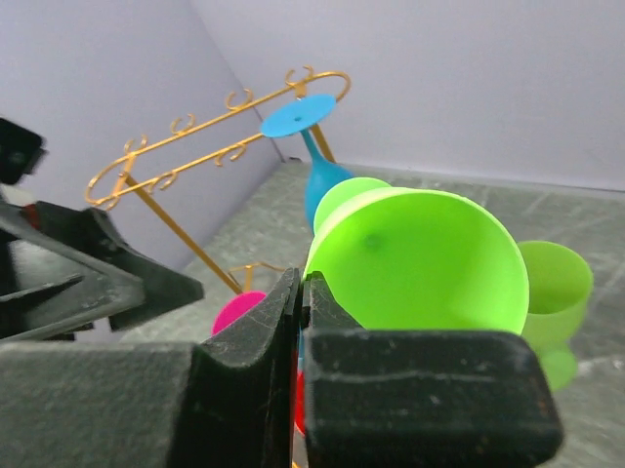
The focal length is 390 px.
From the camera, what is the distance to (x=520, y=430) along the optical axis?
1.13 inches

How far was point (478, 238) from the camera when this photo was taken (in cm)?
15.5

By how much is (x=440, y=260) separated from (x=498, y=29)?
0.47 m

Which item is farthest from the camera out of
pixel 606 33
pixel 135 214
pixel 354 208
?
pixel 135 214

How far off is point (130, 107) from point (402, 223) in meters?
0.72

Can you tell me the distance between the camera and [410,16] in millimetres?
554

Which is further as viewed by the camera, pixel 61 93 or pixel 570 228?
pixel 61 93

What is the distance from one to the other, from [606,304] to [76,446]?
0.57 m

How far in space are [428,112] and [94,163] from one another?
24.12 inches

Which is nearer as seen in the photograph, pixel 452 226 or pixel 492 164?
pixel 452 226

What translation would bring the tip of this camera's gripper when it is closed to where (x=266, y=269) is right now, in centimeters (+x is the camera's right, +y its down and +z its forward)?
(-10.1, 5.8, 59.5)

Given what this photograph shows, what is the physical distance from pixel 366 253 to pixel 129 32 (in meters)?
0.74

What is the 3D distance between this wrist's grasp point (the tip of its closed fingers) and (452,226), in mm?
64

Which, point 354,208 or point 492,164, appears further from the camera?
point 492,164

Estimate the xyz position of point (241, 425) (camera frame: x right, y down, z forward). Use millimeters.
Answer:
(-11, 26, 52)

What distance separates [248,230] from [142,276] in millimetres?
588

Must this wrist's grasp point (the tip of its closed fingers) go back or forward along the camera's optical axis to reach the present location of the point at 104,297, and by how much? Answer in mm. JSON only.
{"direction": "forward", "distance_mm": 58}

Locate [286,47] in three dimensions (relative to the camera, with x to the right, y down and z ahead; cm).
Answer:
(-6.4, -35.5, 73.6)

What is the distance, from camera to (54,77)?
0.64 m

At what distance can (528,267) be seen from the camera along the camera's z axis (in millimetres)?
382

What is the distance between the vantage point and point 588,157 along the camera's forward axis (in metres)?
0.56

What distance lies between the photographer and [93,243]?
278 mm

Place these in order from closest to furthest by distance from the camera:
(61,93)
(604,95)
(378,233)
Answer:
1. (378,233)
2. (604,95)
3. (61,93)

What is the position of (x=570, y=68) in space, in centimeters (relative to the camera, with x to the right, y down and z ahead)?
(32.2, -20.9, 48.7)

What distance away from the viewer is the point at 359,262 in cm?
19.1

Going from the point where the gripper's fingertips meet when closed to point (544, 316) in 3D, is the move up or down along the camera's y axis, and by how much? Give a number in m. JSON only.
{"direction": "down", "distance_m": 0.054}

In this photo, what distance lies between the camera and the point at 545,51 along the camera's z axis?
489mm
